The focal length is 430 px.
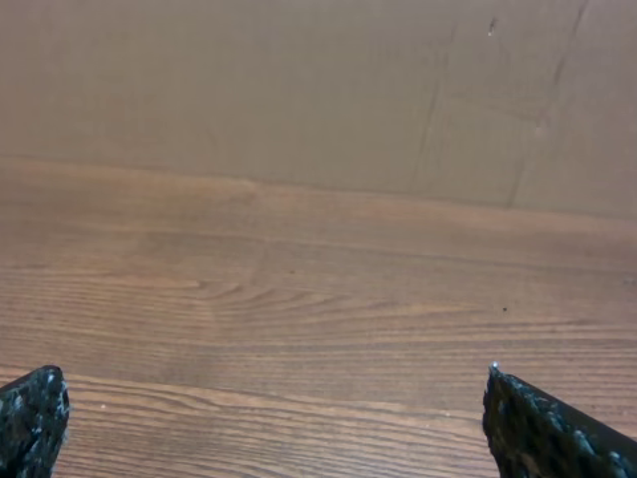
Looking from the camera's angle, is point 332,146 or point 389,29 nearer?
point 389,29

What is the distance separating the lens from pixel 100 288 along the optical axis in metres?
0.368

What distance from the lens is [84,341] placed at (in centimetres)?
31.2

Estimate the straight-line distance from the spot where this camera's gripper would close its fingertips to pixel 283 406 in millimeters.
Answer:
211

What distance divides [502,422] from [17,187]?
597mm

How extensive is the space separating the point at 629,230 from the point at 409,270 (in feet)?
1.230

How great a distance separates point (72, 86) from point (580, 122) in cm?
68.0

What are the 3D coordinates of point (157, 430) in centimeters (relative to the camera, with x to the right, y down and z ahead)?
(-10.1, 11.9, 26.0)

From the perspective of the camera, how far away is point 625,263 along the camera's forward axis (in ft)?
1.762

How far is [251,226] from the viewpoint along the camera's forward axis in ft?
1.635

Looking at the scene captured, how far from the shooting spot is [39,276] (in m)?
0.369

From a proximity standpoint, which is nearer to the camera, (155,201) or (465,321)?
(465,321)

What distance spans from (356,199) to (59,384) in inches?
20.82

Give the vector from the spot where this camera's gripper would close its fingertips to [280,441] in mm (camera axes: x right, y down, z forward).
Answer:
(-15, 93, 172)

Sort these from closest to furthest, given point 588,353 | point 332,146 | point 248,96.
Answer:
point 588,353 < point 248,96 < point 332,146

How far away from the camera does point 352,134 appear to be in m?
0.595

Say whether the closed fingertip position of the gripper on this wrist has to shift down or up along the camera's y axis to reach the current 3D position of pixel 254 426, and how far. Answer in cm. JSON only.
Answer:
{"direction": "down", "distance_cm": 8.7}

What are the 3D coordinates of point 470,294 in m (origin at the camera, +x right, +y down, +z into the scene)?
(0.148, 0.054, 0.437)

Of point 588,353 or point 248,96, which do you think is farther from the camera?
point 248,96

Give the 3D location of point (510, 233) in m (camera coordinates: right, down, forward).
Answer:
(0.243, -0.008, 0.570)

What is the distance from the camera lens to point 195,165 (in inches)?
23.90

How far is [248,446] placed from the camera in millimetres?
261

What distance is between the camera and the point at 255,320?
1.181 feet

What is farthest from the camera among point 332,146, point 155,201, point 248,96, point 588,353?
point 332,146

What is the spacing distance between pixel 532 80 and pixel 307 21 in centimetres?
29.6

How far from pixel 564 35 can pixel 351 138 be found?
0.282 meters

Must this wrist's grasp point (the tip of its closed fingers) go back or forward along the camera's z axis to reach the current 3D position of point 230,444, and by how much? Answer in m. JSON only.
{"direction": "forward", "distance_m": 0.165}
